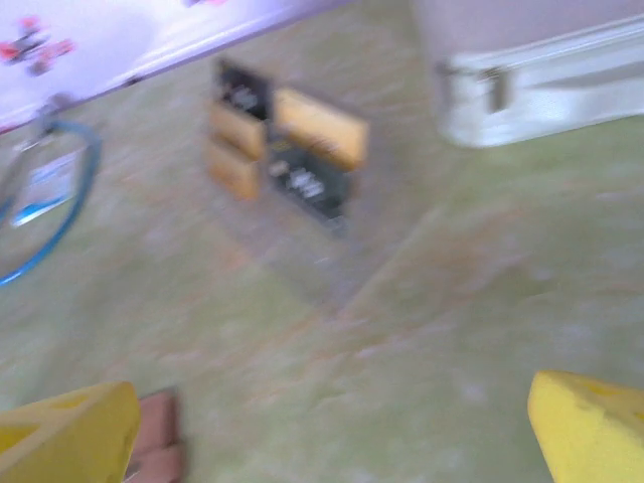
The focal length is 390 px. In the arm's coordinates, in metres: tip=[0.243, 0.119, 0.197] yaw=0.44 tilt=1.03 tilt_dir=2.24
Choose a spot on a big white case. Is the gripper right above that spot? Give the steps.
Big white case: at (533, 70)
Spot straight below the gripper: (439, 449)
Gap right in the image ≈ 0.109 m
Gap up in the image ≈ 0.214 m
Image right, in the arm's axes = (cos(yaw), sin(yaw)) = (cos(0.44), sin(0.44)) = (0.905, 0.426)
Image up, in the arm's axes = (-sin(yaw), cos(yaw)) = (-0.426, 0.905)
Move = gap right × image right + gap up × image up = 0.109 × (0.905, 0.426) + 0.214 × (-0.426, 0.905) = (0.007, 0.240) m
Target = tip + move = (0.243, 0.119) + (0.007, 0.240) = (0.250, 0.359) m
Distance to move = √(0.007² + 0.240²) = 0.240 m
Lined up (within 0.02 m)? 0.240 ≥ 0.02, so no
